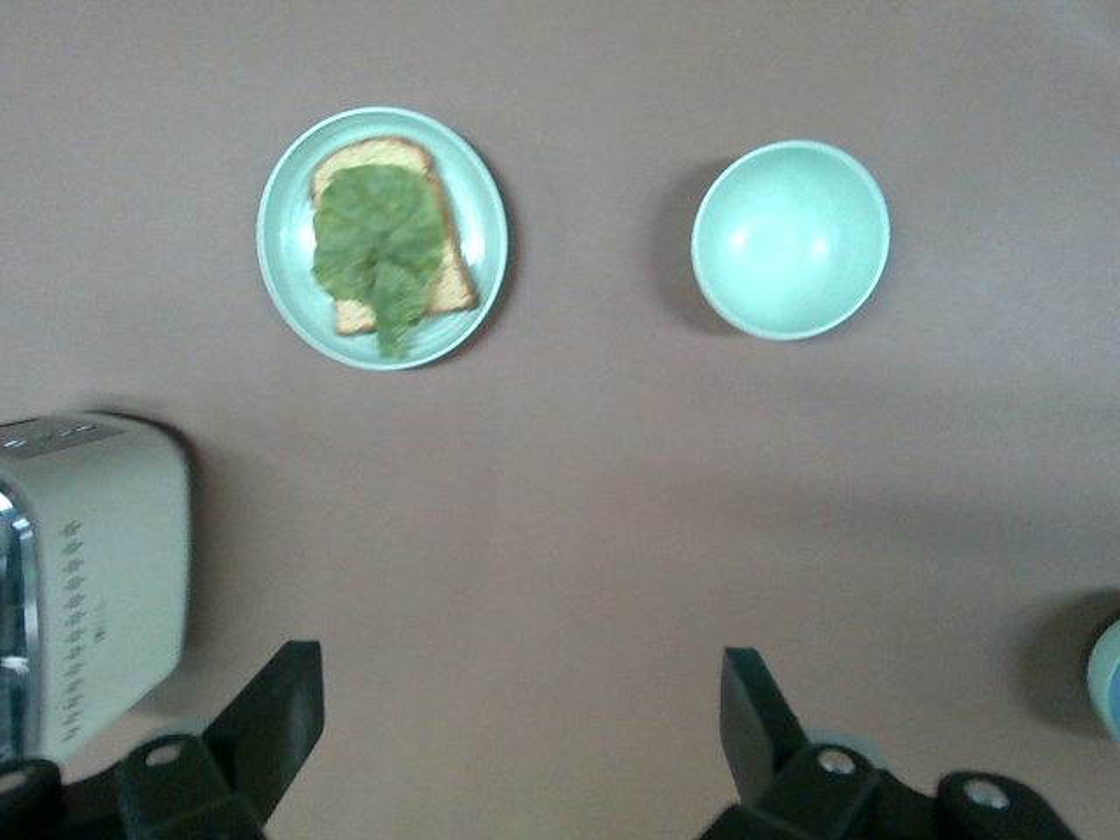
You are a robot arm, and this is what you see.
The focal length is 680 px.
### What's the blue bowl seen at (791, 231)'s width (inches)? Leave out the unit.
5.3

### What distance is the blue bowl seen at (791, 231) from the camera at (inches)? Leave out the unit.
20.3

